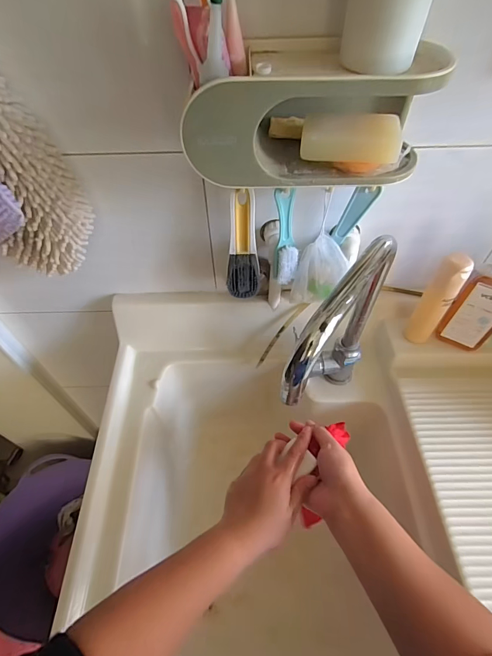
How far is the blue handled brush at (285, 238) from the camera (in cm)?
48.5
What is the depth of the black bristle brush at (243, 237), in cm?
49.7
